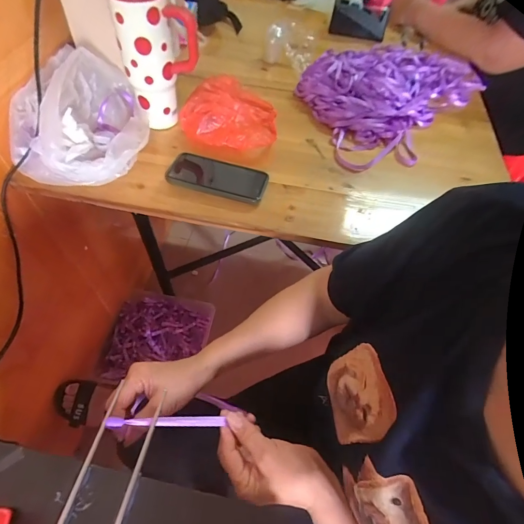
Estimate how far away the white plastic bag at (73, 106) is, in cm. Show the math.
Edges: (78, 46), (78, 185)
Actual size ≈ 23.2 cm
Apparent size = 185 − 46 = 139 px
Focal length ≈ 330 px
Depth = focal length × actual size / apparent size = 330 × 23.2 / 139 = 55.1 cm
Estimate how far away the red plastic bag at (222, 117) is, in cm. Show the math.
Edges: (179, 114), (276, 114)
Actual size ≈ 18.4 cm
Apparent size = 276 − 179 = 97 px
Depth = focal length × actual size / apparent size = 330 × 18.4 / 97 = 62.6 cm
